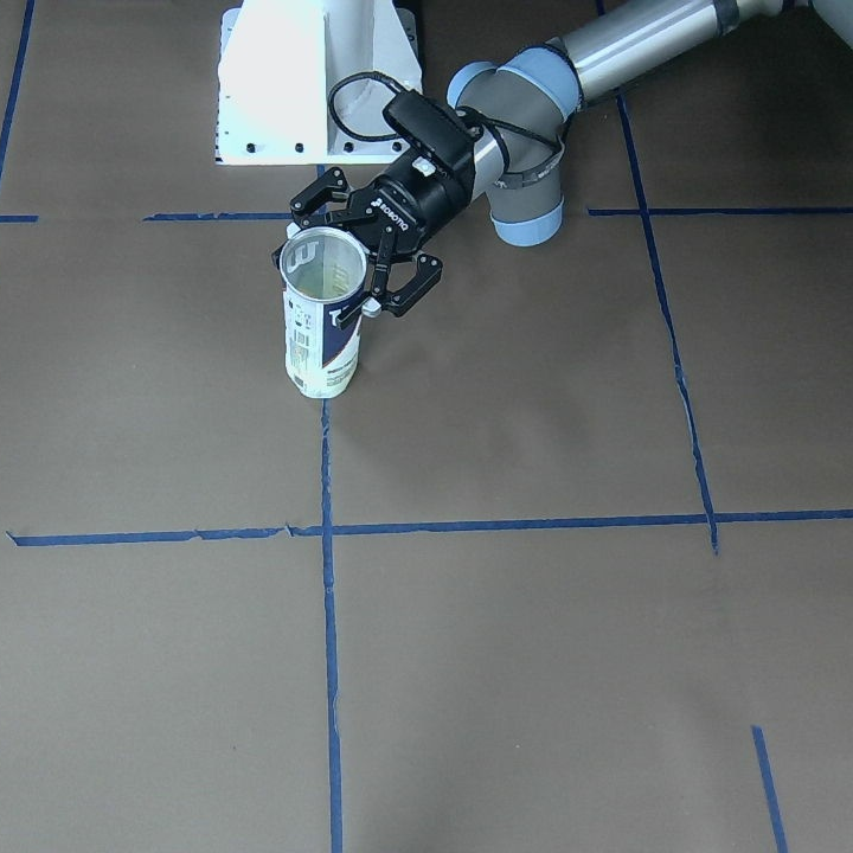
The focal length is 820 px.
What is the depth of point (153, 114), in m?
1.048
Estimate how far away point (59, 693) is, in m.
0.757
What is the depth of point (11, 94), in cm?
105.6
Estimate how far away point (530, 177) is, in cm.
80.6
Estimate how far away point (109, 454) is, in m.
0.851
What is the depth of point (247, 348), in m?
0.914
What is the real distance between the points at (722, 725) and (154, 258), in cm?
77.9
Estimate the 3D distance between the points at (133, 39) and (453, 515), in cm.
77.8
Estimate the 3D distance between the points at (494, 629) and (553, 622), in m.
0.059
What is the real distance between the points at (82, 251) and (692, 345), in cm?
71.9
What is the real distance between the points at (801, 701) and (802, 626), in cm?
7.4
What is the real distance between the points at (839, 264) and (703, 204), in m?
0.181
